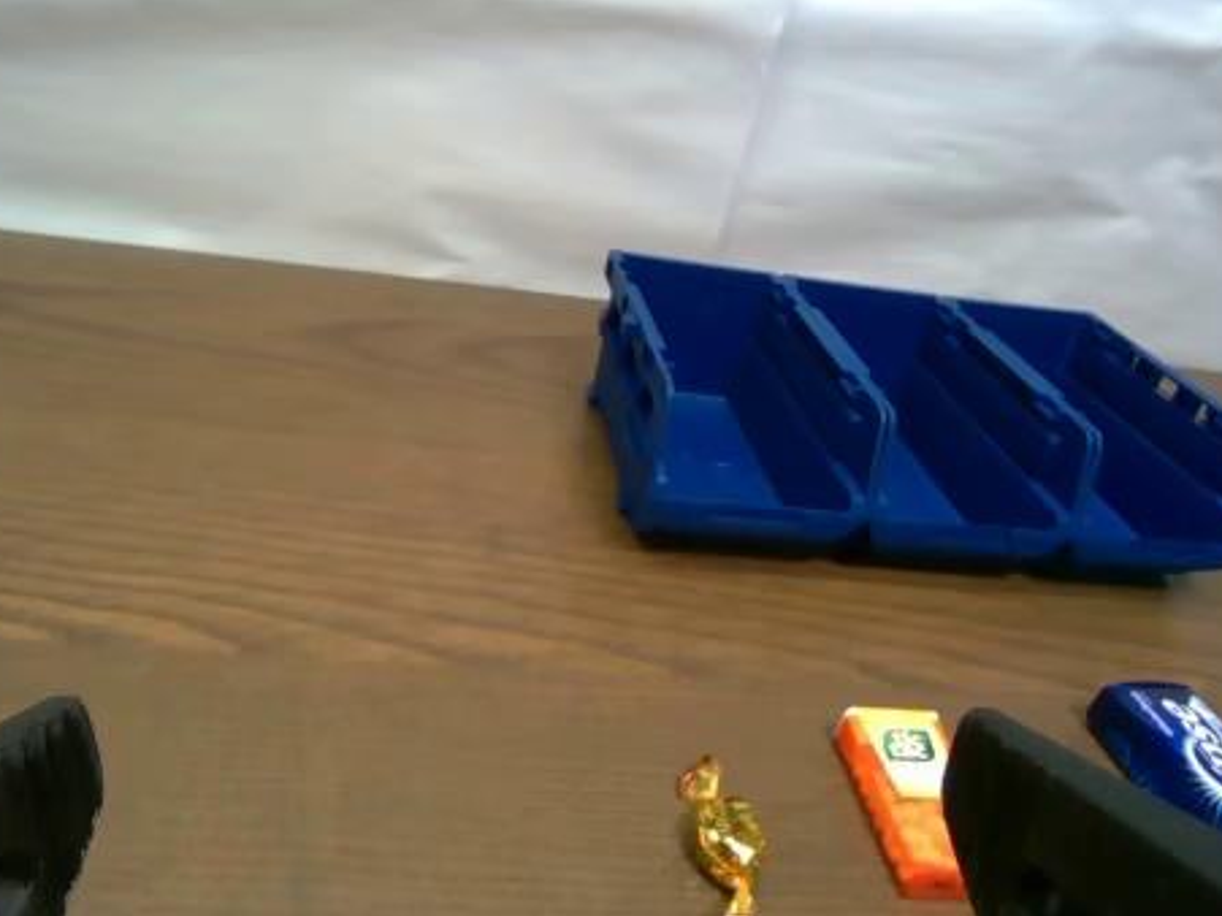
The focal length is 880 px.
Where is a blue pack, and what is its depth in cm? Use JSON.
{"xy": [1169, 743], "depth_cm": 30.9}
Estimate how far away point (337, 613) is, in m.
0.332
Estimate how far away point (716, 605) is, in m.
0.371
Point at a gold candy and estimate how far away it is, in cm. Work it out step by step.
Location: (724, 825)
Endpoints: (695, 852), (757, 824)
Apparent size = √((757 - 695)² + (852 - 824)²) = 68 px
Actual size ≈ 2.2 cm
Distance from the camera = focal length · actual size / apparent size = 880 · 2.2 / 68 = 28.5 cm
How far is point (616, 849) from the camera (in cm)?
27.0
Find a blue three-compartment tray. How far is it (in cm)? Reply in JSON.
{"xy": [984, 424], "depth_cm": 44.4}
